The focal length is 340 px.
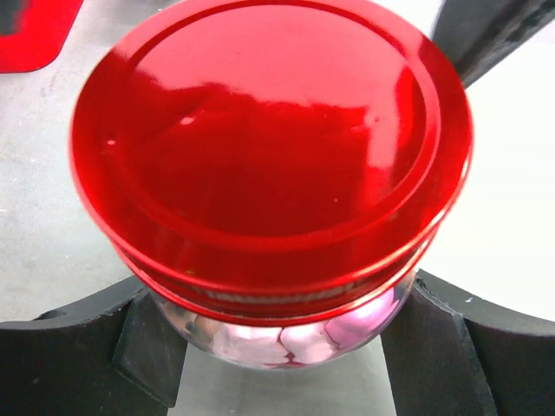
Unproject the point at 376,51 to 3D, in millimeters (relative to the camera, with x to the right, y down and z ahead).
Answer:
(17, -28, 60)

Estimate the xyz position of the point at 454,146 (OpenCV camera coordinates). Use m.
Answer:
(0.027, -0.010, 0.052)

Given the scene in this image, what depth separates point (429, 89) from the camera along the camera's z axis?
5.6cm

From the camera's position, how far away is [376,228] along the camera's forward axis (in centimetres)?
4.8

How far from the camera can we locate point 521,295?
0.164m

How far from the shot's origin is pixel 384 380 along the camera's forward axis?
150 millimetres

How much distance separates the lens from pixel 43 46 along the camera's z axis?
0.259m

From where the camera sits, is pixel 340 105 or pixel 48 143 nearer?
pixel 340 105

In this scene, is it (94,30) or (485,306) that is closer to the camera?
(485,306)

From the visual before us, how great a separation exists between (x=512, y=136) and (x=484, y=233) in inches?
2.88

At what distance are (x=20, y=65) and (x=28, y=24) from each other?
38 mm

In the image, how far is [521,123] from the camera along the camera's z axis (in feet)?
0.694

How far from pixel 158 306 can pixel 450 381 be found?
0.076m

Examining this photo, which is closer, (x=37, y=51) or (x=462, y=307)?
(x=462, y=307)

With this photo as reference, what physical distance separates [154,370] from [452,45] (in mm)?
109

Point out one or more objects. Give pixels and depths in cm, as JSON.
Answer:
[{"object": "shiny red lid", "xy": [270, 147], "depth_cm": 5.2}]

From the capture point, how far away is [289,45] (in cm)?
6.2

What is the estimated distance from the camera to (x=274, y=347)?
7.5cm
